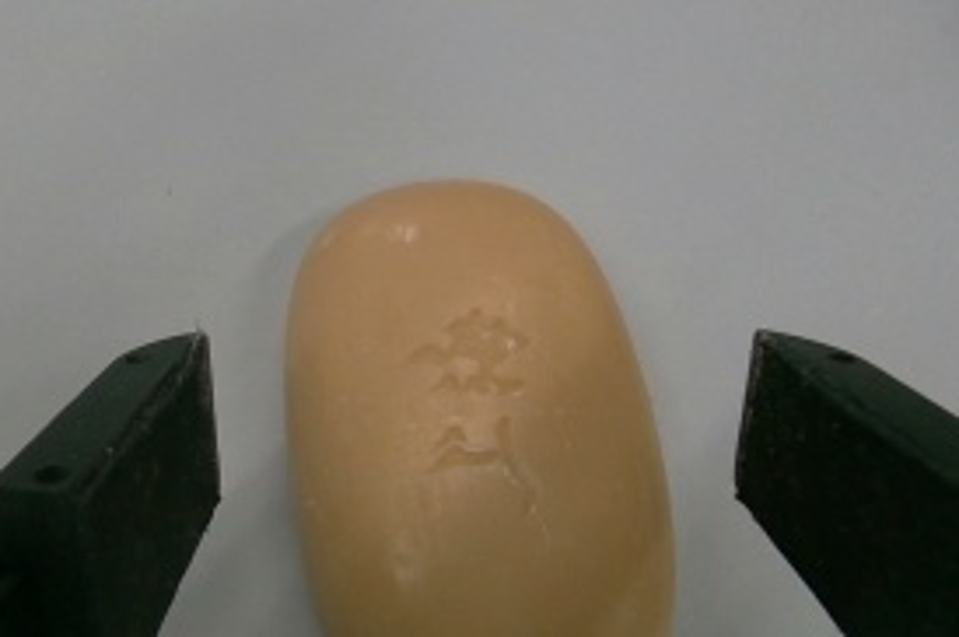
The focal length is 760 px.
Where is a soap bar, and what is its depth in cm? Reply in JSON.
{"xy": [474, 432], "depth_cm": 10.9}
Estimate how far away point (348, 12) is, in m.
0.17
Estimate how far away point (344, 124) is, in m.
0.16
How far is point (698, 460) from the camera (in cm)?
13.5
